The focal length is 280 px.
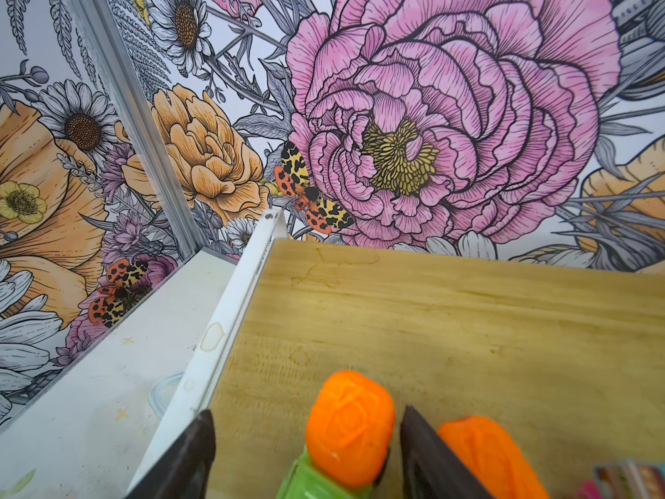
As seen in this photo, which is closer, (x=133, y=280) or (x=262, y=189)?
(x=262, y=189)

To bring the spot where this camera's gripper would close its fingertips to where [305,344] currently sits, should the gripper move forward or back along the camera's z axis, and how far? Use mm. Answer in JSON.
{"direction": "forward", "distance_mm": 51}

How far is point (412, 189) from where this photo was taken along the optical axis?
384mm

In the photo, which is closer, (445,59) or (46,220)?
(445,59)

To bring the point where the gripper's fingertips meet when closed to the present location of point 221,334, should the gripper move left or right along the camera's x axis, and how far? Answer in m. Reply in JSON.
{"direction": "left", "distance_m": 0.039}

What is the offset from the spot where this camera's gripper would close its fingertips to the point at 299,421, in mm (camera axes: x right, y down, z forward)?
(-5, 14, 25)

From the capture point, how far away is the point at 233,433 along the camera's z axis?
0.11m

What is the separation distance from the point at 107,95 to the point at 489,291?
0.63 m

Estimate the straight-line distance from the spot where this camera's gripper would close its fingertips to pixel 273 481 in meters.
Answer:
0.03

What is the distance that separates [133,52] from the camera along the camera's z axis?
0.45m

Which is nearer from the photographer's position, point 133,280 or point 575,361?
point 575,361

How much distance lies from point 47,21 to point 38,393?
23.09 inches

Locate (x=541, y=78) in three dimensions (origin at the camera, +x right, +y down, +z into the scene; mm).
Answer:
(182, -140, 273)

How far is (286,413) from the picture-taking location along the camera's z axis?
118 mm

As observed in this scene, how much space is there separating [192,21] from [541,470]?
0.53m

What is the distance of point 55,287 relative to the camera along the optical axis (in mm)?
458

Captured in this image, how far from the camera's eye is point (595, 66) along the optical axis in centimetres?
25.6

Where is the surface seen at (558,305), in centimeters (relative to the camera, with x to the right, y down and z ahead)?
(12.2, 2.9, 16.3)

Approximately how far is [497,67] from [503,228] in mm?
164

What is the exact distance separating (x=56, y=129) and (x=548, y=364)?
646 millimetres

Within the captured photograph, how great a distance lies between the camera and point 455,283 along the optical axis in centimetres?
17.2

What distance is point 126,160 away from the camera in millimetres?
522

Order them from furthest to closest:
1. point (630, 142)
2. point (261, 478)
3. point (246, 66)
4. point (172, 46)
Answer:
1. point (172, 46)
2. point (246, 66)
3. point (630, 142)
4. point (261, 478)

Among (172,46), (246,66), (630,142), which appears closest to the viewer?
(630,142)

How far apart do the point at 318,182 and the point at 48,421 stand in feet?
1.85

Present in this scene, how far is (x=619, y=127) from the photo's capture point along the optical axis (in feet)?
0.89

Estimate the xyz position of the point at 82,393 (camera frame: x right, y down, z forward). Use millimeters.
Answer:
(-430, 231, 431)
